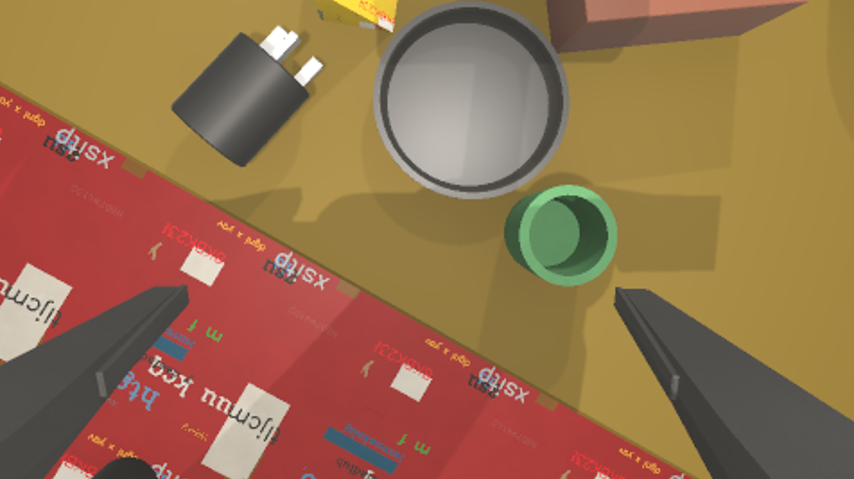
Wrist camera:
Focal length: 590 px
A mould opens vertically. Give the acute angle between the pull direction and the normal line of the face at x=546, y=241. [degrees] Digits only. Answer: 0
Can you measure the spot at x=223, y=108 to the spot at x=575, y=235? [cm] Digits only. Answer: 18
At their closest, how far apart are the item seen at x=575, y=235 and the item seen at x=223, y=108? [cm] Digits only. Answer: 11
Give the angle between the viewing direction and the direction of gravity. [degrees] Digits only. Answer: 5
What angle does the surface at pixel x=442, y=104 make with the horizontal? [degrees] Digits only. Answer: 0
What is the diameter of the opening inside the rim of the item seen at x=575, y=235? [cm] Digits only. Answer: 4
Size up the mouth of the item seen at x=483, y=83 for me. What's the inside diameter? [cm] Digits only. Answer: 9
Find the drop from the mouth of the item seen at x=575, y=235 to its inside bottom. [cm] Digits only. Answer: 3
